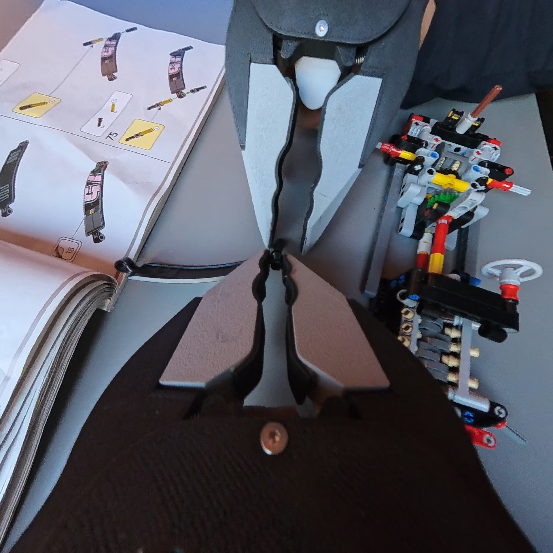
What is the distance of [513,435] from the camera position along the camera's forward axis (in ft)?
0.42

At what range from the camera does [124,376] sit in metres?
0.07

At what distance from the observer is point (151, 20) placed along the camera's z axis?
0.24 m

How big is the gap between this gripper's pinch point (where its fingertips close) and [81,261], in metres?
0.13

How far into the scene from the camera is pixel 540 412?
0.485 ft

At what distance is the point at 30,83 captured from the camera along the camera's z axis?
20.1cm

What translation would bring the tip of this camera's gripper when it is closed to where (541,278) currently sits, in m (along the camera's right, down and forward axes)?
(0.203, 0.017, 0.025)

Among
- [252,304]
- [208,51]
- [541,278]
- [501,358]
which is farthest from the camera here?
[208,51]

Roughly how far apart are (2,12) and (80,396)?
0.38 meters

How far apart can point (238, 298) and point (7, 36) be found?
1.189ft

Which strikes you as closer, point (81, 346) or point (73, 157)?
point (81, 346)

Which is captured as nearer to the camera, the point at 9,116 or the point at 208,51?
the point at 9,116

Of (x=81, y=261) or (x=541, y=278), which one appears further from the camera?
(x=541, y=278)

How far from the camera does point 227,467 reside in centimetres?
4.6

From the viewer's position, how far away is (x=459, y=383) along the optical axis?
0.12 meters

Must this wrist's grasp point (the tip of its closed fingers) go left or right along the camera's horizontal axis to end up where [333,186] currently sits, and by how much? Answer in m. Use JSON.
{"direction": "right", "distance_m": 0.034}

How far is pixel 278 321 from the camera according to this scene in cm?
15.6

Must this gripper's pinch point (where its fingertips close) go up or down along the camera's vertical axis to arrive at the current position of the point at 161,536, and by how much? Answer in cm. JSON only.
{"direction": "down", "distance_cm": 5.8}

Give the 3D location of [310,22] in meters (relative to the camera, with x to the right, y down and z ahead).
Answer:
(0.016, -0.117, 0.106)

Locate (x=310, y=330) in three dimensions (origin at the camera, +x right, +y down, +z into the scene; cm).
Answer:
(1.2, 1.9, 8.1)

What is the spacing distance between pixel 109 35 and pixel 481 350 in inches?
16.59

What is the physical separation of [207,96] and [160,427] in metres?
0.26

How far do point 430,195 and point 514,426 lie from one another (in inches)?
6.46

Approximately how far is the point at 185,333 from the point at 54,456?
128 millimetres

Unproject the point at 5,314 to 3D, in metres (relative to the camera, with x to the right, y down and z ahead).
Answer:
(-0.129, 0.018, 0.111)

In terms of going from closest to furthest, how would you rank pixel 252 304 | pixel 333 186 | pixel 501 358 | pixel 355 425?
pixel 355 425, pixel 252 304, pixel 333 186, pixel 501 358

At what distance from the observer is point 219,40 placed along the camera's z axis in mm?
238
